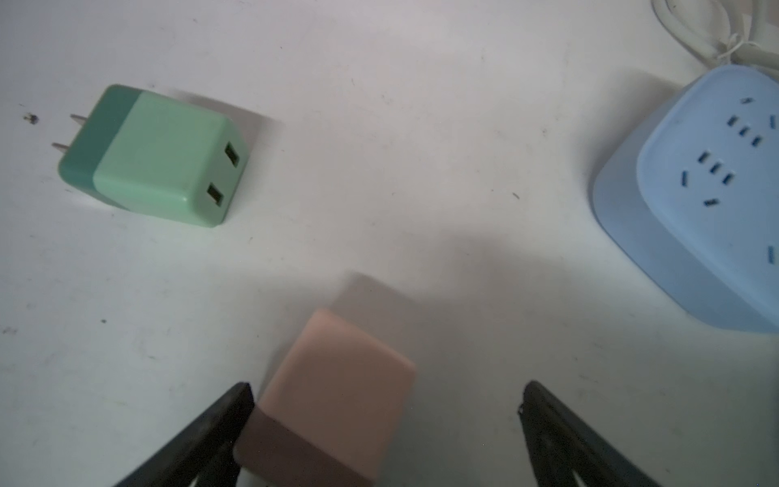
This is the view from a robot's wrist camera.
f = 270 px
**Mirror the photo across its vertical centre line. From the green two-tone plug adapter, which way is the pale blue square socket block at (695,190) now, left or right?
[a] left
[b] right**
[a] left

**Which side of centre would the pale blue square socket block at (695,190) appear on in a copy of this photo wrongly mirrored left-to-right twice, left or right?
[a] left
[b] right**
[b] right

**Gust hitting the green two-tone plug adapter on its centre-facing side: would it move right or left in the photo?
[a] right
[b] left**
[b] left

